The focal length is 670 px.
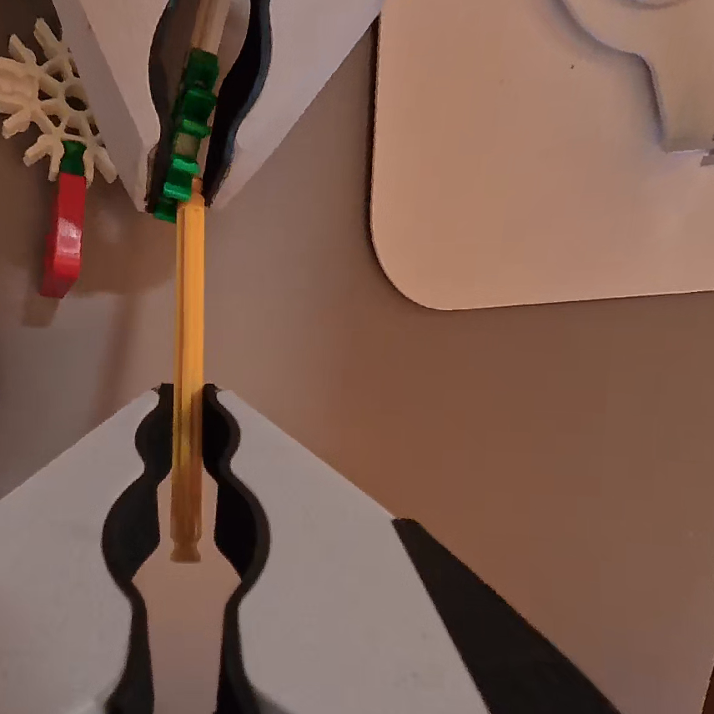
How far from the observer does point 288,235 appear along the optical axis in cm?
20.1

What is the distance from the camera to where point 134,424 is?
0.109 metres

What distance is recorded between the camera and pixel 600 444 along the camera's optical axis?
0.275 metres

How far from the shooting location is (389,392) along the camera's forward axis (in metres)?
0.226

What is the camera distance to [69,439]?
176mm

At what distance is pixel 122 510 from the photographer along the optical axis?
8.9 cm

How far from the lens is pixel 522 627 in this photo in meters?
0.082

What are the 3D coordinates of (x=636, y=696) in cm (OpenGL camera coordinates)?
(11.8, -15.4, -31.6)

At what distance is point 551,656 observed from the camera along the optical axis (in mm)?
79

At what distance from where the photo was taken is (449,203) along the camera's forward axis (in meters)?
0.223
